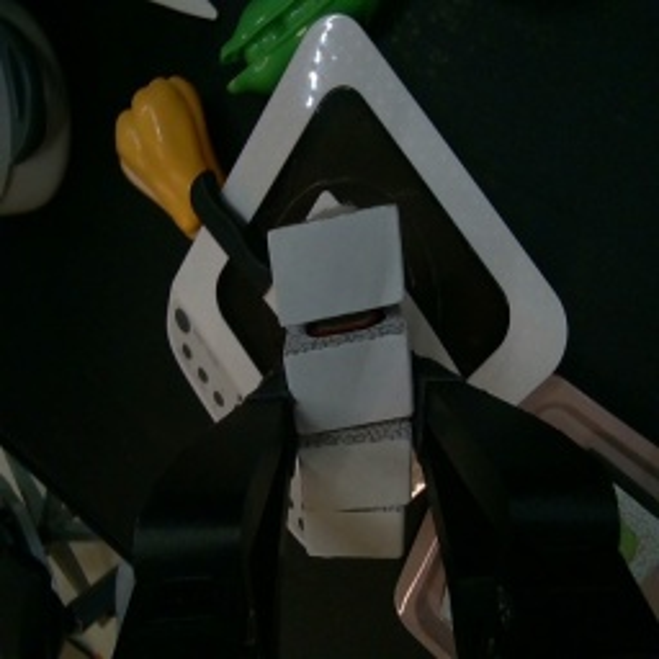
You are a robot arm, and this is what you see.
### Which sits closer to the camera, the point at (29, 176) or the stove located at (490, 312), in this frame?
That's the stove located at (490, 312).

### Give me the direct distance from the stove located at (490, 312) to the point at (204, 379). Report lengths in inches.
Around 6.6 inches, point to point.

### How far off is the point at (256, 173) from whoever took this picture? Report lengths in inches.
It's about 8.0 inches away.

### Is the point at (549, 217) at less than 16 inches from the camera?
Yep

